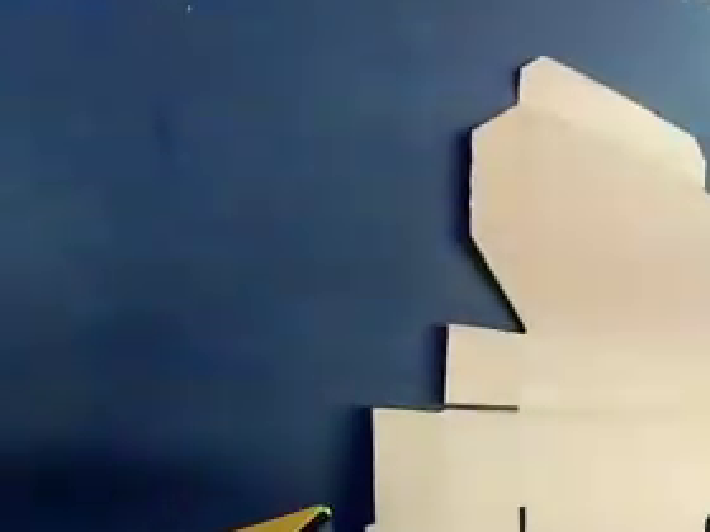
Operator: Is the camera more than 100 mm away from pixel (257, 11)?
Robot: Yes
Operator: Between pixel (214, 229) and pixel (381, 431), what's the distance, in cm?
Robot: 10.7 cm
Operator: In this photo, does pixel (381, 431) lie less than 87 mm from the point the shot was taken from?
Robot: No
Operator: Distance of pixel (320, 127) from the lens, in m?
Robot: 0.247 m
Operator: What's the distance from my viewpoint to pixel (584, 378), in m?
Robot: 0.258 m
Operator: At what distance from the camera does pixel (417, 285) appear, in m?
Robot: 0.241 m
